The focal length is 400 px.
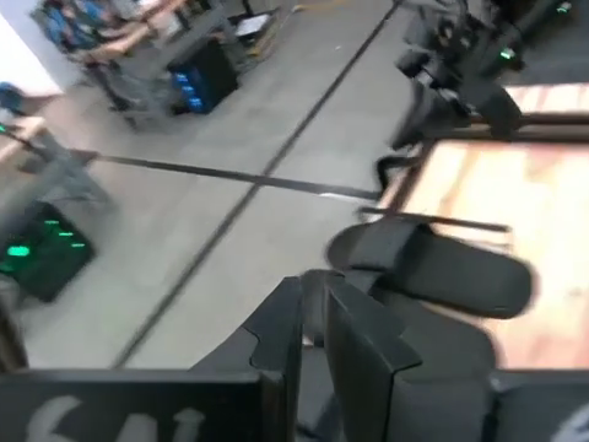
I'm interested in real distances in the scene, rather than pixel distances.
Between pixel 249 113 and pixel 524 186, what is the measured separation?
2788 millimetres

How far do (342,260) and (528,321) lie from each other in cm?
29.1

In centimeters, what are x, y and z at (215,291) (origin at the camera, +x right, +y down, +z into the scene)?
(-41.8, 37.0, 206.8)

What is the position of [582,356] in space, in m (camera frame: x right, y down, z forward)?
(0.375, 0.177, 0.529)

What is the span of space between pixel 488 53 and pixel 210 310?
1.819 m

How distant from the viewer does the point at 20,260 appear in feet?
7.815

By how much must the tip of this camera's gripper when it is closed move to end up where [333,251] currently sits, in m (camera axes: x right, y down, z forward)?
(0.048, 0.023, 0.457)

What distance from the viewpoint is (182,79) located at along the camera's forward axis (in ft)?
11.005

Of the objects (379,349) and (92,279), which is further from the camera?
(92,279)

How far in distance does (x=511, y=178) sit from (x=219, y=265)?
168.1cm

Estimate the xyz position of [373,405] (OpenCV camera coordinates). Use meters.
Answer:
(0.013, 0.031, 0.067)

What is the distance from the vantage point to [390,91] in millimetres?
2749

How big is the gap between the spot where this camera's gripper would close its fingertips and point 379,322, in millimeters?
35

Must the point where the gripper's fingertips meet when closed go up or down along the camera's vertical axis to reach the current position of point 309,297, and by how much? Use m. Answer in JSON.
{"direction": "down", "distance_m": 0.080}

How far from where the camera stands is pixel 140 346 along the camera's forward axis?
198.7 cm

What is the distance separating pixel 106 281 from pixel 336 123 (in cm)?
183.2

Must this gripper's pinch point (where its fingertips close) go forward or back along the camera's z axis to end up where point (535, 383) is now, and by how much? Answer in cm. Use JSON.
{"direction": "back", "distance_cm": 7.3}

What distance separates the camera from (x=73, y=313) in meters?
2.377

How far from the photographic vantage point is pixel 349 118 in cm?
270.7

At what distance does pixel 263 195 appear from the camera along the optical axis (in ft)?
8.133

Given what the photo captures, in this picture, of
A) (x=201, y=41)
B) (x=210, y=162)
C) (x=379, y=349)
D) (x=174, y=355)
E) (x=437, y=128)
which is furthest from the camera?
(x=201, y=41)

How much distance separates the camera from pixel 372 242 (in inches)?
20.18

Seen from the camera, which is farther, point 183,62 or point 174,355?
point 183,62

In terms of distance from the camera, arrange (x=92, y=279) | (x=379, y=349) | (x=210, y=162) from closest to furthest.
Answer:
(x=379, y=349)
(x=92, y=279)
(x=210, y=162)

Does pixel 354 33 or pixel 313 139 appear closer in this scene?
pixel 313 139

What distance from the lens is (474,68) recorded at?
40.3 cm

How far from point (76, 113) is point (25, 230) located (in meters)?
3.218
